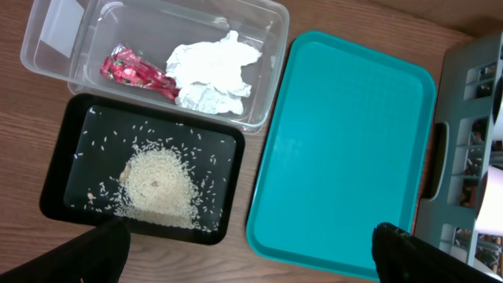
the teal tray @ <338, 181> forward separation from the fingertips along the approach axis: 321 millimeters
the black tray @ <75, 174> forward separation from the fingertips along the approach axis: 266 millimeters
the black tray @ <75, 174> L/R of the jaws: Left
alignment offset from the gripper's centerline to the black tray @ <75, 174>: Left 279 millimeters / down 149 millimeters
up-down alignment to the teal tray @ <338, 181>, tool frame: Down 199 millimeters
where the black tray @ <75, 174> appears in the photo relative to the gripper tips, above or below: Above
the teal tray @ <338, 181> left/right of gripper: Right
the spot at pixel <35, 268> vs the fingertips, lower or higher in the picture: Lower
